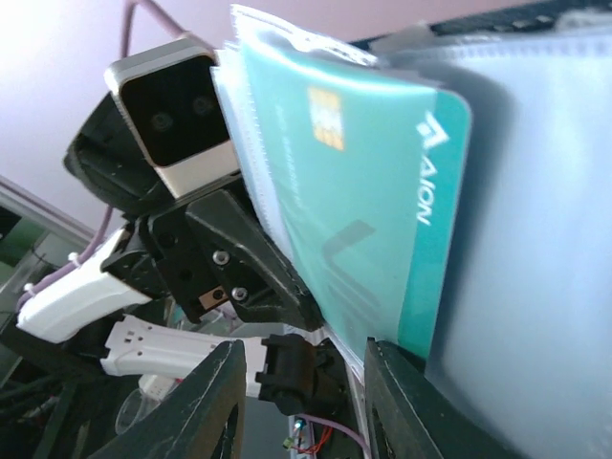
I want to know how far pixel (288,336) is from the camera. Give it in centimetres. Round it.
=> 50 centimetres.
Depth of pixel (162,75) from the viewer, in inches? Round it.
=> 6 inches.
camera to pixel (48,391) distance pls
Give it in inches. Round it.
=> 115 inches.
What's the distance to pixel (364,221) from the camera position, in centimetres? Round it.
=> 7 centimetres.
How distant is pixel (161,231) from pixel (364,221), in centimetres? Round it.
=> 12 centimetres.
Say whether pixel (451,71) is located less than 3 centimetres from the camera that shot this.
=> No.
